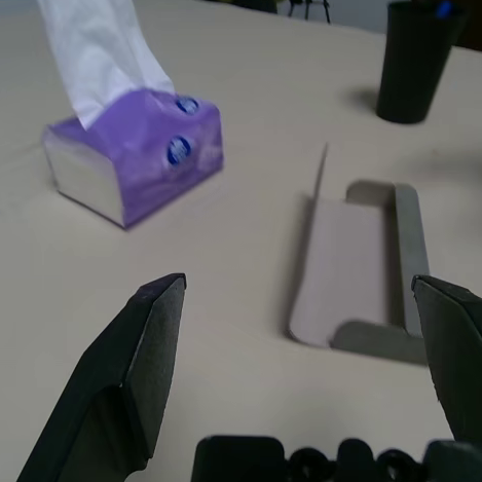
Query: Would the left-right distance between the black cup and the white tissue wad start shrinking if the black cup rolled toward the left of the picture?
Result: yes
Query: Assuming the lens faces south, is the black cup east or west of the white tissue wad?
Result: west
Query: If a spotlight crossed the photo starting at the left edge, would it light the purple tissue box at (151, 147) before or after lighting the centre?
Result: before
